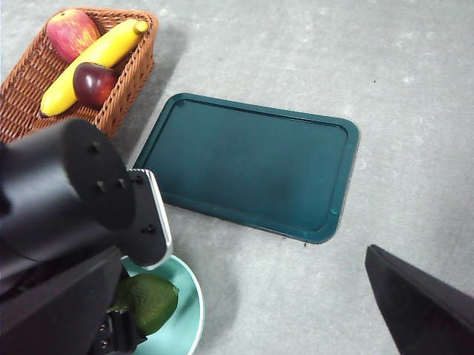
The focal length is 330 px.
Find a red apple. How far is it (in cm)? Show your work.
Position in the image: (94, 80)
Edge pixels: (82, 102), (101, 65)
Size in the image = √((101 − 82)² + (102 − 65)²) = 42 px
Actual size ≈ 5.7 cm
Depth = focal length × actual size / size in the image = 330 × 5.7 / 42 = 44.8 cm
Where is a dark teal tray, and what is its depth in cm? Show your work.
Position in the image: (264, 168)
Edge pixels: (148, 138), (346, 185)
Size in the image = √((346 − 148)² + (185 − 138)²) = 204 px
Actual size ≈ 26.7 cm
Depth = focal length × actual size / size in the image = 330 × 26.7 / 204 = 43.2 cm
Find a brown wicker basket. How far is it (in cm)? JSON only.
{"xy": [40, 66], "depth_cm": 50.7}
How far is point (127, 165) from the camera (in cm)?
45.2
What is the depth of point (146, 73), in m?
0.50
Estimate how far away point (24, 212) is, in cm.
14.0
